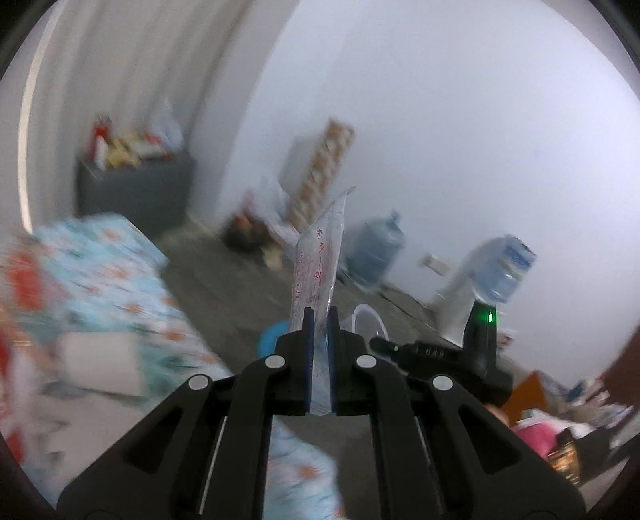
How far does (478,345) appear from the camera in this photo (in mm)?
193

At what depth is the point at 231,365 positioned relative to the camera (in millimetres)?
733

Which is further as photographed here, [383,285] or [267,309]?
[383,285]

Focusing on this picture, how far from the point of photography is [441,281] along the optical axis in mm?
1510

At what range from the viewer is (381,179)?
141.4 centimetres

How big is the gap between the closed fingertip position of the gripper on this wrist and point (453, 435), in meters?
0.097

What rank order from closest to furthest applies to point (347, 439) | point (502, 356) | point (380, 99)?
point (347, 439) < point (380, 99) < point (502, 356)

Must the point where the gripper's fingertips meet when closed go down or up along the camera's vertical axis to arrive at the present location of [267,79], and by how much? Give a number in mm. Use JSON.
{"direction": "up", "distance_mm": 884}

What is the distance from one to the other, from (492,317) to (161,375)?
37.3 cm

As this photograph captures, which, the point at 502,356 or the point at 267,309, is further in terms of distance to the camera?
the point at 502,356

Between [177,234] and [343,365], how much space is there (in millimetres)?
1329

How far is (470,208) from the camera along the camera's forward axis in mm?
1272

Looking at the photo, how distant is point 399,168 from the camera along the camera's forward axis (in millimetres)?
1350

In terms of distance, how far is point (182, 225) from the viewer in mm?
1209

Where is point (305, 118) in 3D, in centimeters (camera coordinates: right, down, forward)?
(-10.9, -90.3, 145.0)

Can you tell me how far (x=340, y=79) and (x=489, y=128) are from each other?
0.965 meters

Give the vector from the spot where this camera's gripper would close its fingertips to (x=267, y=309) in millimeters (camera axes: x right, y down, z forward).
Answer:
(-232, 203, 893)

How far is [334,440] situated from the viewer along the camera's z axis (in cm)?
65.0

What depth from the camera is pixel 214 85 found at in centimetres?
99.8

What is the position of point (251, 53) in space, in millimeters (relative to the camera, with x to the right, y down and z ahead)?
(-340, -974, 857)

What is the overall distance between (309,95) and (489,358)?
1592 mm

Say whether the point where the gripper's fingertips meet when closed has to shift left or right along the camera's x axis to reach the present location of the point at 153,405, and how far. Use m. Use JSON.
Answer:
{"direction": "left", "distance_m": 0.178}

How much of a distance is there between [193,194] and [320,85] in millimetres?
1054

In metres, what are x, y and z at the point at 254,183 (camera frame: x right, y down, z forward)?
(-0.413, -0.434, 1.429)

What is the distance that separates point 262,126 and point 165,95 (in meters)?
0.591

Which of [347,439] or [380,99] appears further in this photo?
[380,99]

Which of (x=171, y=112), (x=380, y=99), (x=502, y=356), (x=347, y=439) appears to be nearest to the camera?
(x=347, y=439)
